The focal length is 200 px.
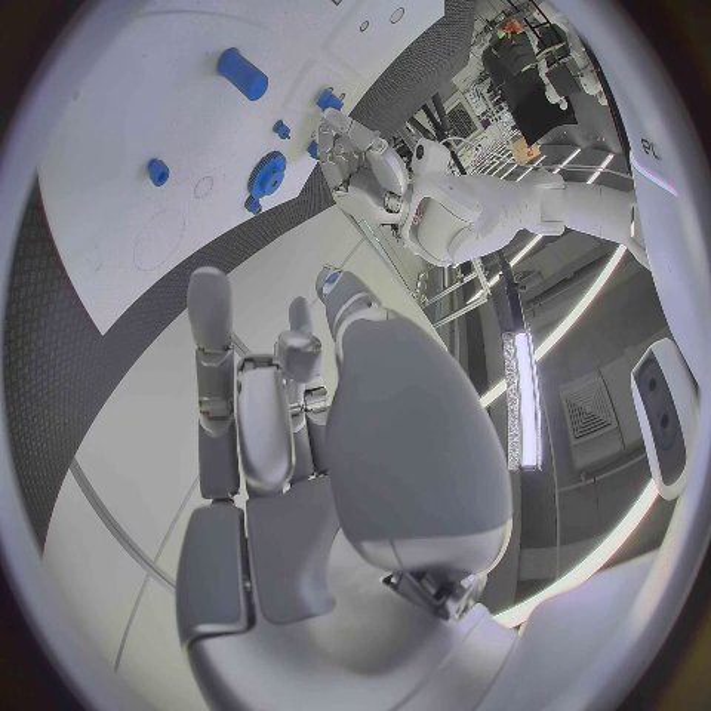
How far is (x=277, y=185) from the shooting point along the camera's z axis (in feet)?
0.80

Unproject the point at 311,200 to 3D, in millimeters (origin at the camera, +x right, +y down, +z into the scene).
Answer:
(-106, -353, 499)

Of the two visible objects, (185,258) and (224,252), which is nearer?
(185,258)

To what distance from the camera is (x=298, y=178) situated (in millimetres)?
325

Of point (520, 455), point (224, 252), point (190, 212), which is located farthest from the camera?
point (520, 455)

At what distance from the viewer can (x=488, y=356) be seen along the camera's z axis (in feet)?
7.66

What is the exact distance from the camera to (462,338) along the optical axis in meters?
2.58

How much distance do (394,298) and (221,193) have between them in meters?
1.19

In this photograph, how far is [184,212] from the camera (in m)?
0.15

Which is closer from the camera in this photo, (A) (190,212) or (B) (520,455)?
(A) (190,212)

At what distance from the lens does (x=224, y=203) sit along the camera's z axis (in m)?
0.20

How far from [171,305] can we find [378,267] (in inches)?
48.45

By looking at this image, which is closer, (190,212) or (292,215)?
(190,212)

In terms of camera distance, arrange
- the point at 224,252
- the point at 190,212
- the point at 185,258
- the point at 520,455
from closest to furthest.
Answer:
the point at 190,212 → the point at 185,258 → the point at 224,252 → the point at 520,455

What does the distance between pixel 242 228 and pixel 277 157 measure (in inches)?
5.42

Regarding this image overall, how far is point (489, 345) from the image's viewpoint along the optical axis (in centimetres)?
235.3

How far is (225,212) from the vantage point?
22.0 cm

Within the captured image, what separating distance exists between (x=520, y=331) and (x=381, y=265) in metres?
0.93

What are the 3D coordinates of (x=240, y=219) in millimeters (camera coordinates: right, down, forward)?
(-176, -176, 268)

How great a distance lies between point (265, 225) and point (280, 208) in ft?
0.15

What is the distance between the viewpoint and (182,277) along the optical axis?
23.2 cm

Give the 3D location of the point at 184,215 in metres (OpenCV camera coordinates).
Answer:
(-0.180, -0.122, 0.153)

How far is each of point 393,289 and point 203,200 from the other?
121.6cm
